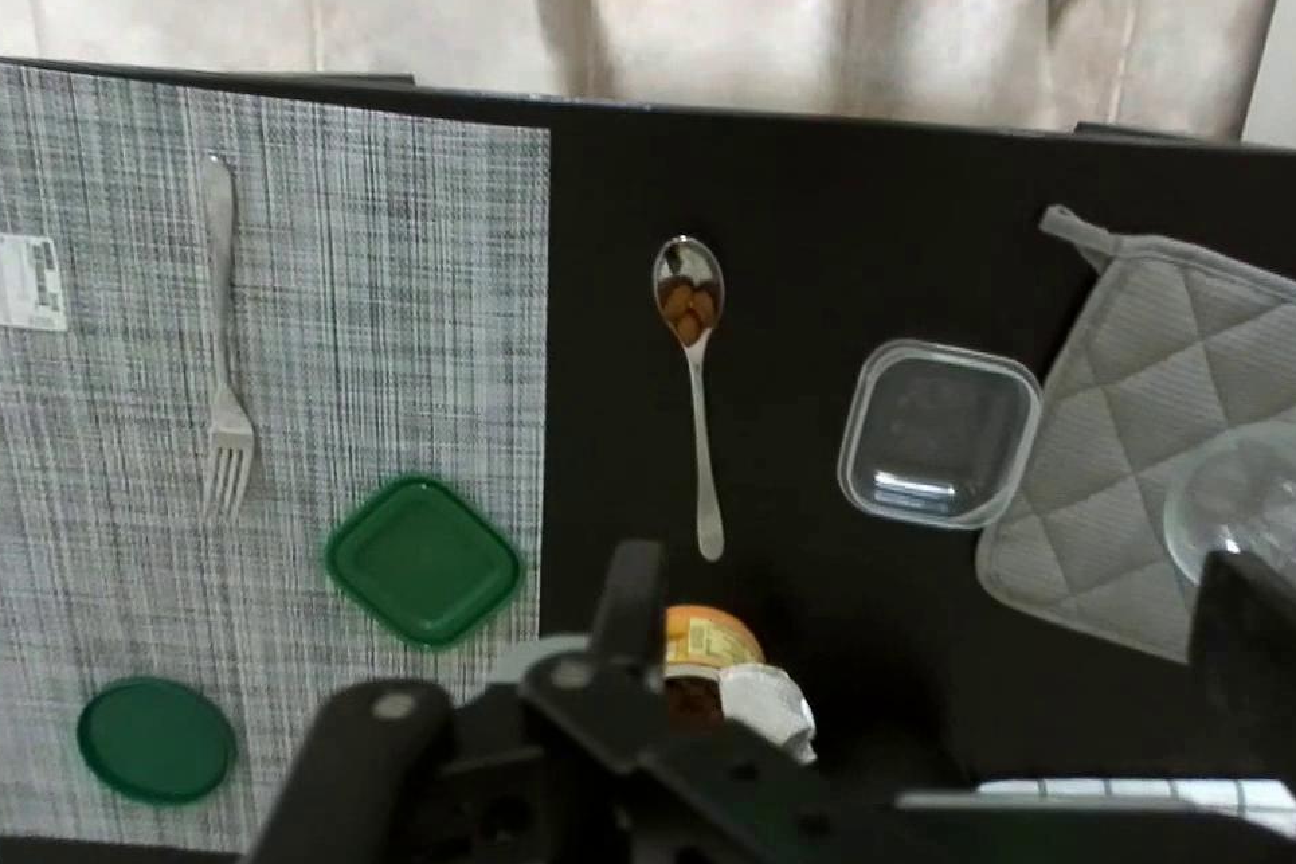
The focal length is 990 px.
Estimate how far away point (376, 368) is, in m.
0.49
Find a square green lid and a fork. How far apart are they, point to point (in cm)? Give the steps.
Square green lid: at (419, 558), depth ≈ 53.0 cm
Fork: at (228, 423), depth ≈ 50.4 cm
Offset in the image plane ≈ 11.4 cm
Depth offset = 53.0 - 50.4 = 2.6 cm
Distance = √(offset in the image plane² + depth offset²) = √(11.4² + 2.6²) = 11.7 cm
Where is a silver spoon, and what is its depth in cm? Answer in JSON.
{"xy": [688, 285], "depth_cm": 47.5}
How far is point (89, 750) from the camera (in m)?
0.58
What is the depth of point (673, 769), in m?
0.09
